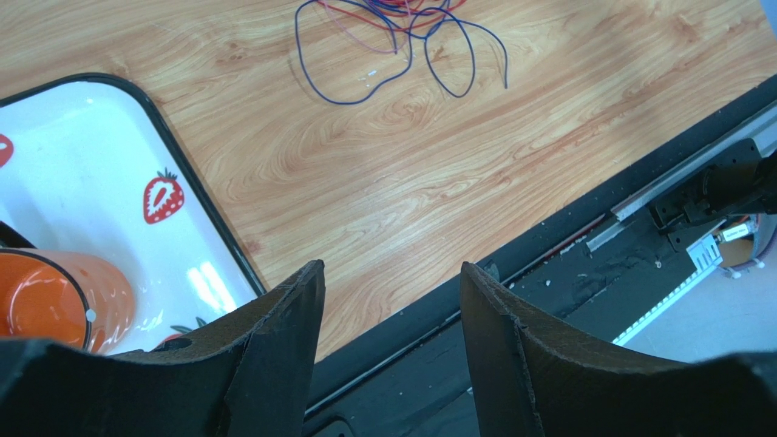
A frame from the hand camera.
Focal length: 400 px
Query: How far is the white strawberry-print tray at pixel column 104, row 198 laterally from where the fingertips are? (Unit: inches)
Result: left by 8.9 inches
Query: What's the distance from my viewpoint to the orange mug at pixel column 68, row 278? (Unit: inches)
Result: approx. 8.7 inches
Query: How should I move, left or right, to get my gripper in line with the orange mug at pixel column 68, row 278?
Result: left
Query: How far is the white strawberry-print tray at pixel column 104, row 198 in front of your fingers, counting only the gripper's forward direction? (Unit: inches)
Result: approx. 4.9 inches
